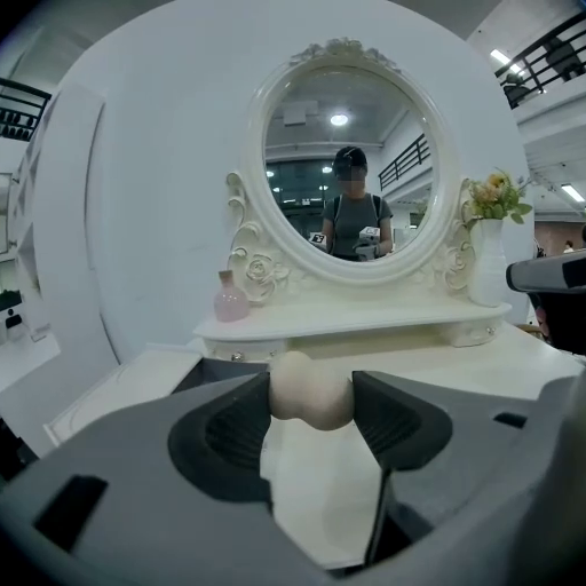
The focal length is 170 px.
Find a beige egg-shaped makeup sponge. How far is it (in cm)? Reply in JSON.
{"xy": [309, 389], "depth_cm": 7.9}
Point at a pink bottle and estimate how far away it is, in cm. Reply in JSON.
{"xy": [230, 299], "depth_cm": 33.8}
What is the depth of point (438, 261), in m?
0.377
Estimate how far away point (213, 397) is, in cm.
5.1
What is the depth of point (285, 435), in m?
0.185
